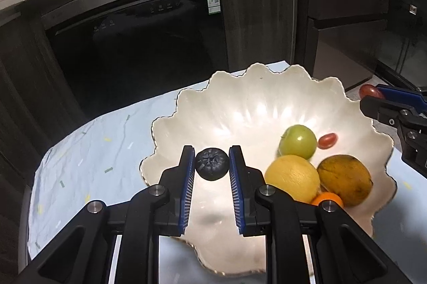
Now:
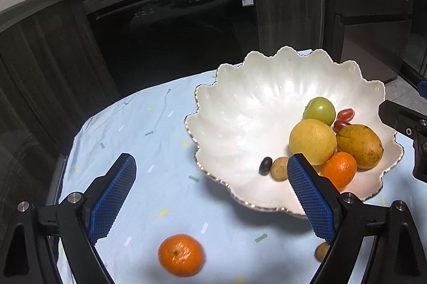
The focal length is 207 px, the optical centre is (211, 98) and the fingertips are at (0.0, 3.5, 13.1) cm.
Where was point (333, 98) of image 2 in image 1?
[312, 121]
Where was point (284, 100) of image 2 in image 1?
[257, 126]
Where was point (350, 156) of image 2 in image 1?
[336, 195]
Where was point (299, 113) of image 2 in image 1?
[275, 142]
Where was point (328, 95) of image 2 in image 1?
[306, 118]
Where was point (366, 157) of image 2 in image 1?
[354, 195]
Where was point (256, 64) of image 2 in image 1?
[223, 86]
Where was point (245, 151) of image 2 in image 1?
[213, 195]
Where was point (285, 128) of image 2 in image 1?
[258, 161]
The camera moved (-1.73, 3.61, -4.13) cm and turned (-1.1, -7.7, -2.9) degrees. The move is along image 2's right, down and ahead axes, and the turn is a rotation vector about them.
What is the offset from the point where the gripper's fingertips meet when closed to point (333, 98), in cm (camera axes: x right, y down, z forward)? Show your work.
In image 1: (312, 121)
Lens distortion: too large to triangulate
Depth ≈ 29.9 cm
Right of the camera ≈ 20.2 cm
Down from the camera ≈ 0.0 cm
From the fingertips = (right, down, depth) - fingertips = (20.2, 0.0, 29.9) - (0.0, 3.5, 13.1) = (20.2, -3.5, 16.8) cm
Between the fingers? no
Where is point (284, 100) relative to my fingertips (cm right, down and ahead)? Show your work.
In image 1: (257, 126)
Lens distortion: small
Without the rotation = (257, 126) rotated by (1.1, 7.7, 2.9) degrees = (286, 126)
Parallax in y = 126 - 100 = 26 px
Pixels from centre = 126 - 98 = 28 px
Depth = (focal length * move down - pixels from centre * move ahead) / parallax = (207 * 3.61 - 28 * (-4.13)) / 26 = (747.27 - (-115.64)) / 26 = 862.91 / 26 = 33.2 cm
Right of the camera ≈ 12.3 cm
Down from the camera ≈ 0.3 cm
From the fingertips = (right, down, depth) - fingertips = (12.3, 0.3, 33.2) - (0.0, 3.5, 13.1) = (12.3, -3.2, 20.1) cm
Between the fingers? no
